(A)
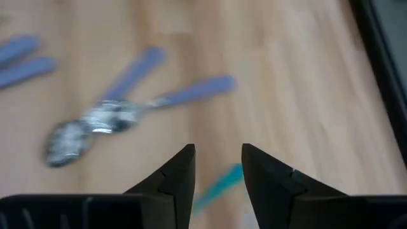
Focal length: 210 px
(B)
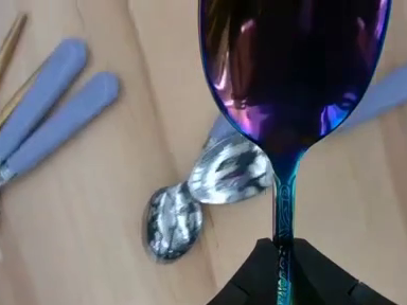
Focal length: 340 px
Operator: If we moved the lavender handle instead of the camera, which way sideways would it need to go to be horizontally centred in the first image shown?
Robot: Right.
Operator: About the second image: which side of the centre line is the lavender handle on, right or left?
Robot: Left.
